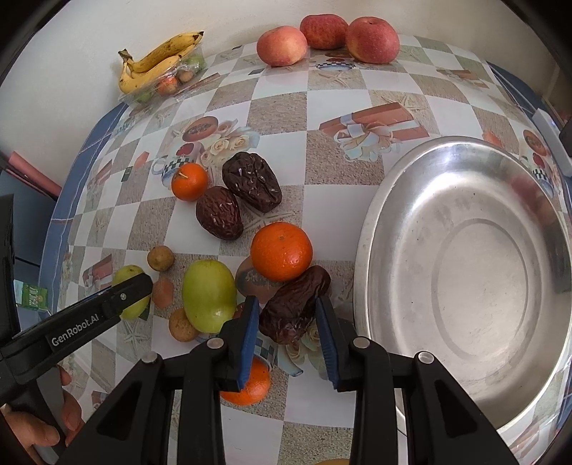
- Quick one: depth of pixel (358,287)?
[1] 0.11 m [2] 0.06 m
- 1
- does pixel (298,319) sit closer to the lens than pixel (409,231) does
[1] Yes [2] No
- 1
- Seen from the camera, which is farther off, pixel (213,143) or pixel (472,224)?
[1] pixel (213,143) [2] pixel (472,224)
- 1
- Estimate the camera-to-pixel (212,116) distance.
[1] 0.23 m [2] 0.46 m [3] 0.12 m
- 1
